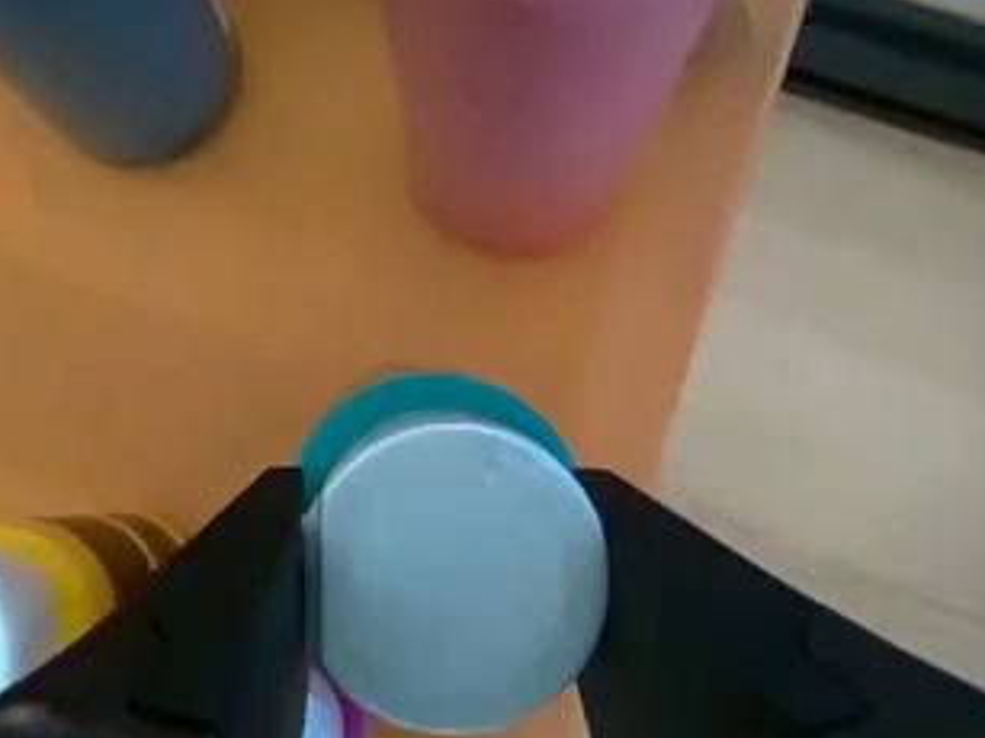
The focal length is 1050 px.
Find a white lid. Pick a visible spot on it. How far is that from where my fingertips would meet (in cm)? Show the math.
Where the fingertips would meet: pixel (449, 518), depth ≈ 10.9 cm
White lid: pixel (450, 572), depth ≈ 9.0 cm
Ahead = object depth − fingertip depth = 9.0 − 10.9 = -1.9 cm
Right of the fingertips ≈ -0.2 cm
Down from the fingertips ≈ 0.2 cm
Distance = √(ahead² + right² + down²) = √((-1.9)² + (-0.2)² + 0.2²) = 1.9 cm
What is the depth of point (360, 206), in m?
0.249
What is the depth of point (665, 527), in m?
0.089
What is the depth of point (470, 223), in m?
0.223
